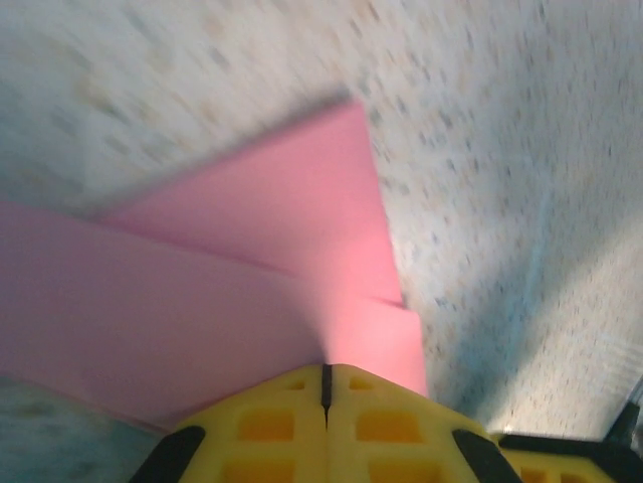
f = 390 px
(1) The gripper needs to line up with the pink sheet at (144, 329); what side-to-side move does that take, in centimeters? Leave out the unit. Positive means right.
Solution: -3.0
